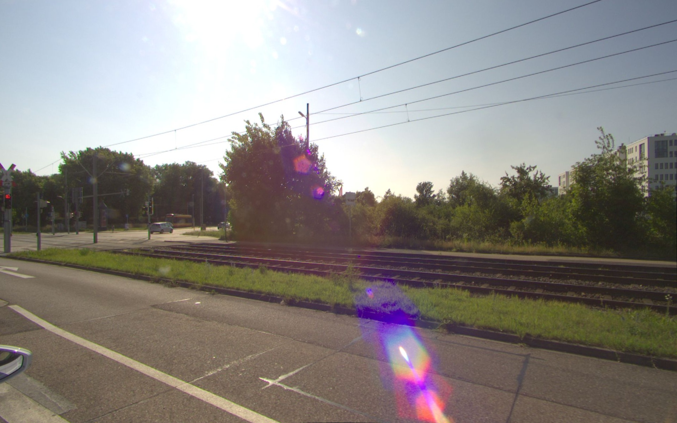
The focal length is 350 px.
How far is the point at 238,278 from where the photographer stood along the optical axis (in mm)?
8928

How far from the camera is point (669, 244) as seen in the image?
615 inches

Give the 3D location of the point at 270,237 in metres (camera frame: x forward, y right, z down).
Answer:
(29.81, -5.89, 1.60)

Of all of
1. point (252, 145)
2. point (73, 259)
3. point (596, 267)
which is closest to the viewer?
point (596, 267)

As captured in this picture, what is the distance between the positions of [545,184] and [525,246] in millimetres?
23084

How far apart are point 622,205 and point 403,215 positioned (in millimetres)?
11863

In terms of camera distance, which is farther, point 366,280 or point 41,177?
point 41,177

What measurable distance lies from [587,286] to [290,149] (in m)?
23.1

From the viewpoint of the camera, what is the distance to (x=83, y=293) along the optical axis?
7.36 meters

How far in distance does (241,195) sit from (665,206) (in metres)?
30.8

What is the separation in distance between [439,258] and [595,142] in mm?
9626

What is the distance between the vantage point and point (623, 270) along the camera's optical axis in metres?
11.3

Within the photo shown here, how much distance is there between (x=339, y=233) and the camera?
27.5 m

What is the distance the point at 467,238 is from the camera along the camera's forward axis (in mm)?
21412

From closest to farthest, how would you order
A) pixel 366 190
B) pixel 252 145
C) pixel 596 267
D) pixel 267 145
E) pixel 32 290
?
pixel 32 290 → pixel 596 267 → pixel 267 145 → pixel 252 145 → pixel 366 190

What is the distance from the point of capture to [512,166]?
121 feet

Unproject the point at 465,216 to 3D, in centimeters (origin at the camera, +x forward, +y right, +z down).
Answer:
(2393, 872, -9)

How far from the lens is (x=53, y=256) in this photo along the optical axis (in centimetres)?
1502

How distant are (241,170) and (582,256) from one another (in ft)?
84.8

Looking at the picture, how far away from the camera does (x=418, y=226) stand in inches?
924

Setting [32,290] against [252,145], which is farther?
[252,145]

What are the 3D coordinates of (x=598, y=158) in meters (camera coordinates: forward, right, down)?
(16.78, 12.60, -2.76)

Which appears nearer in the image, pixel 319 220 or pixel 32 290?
pixel 32 290
